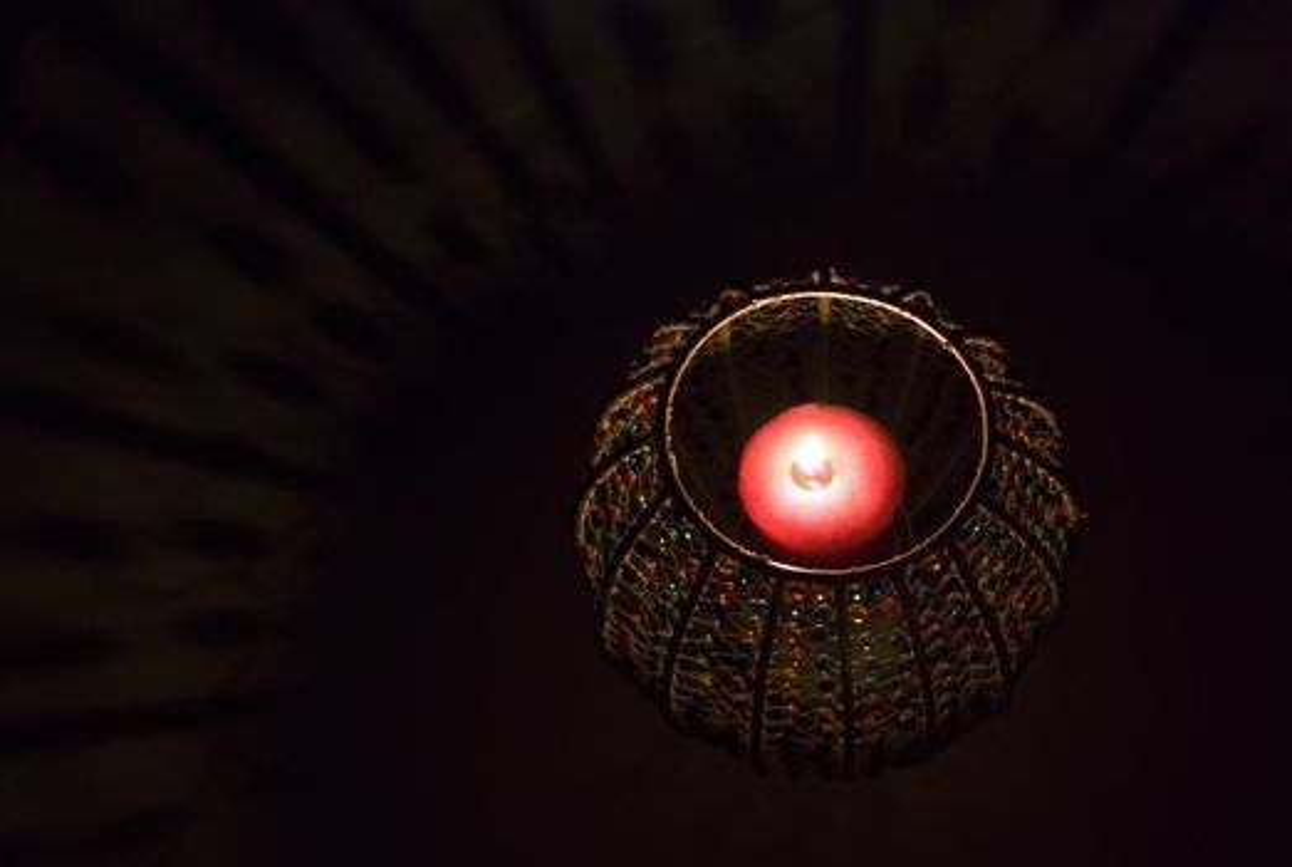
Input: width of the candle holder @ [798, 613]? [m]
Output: 0.131 m
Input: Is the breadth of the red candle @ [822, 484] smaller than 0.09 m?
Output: yes
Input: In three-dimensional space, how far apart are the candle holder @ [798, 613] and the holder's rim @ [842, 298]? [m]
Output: 0.083 m
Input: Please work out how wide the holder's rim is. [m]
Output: 0.076 m
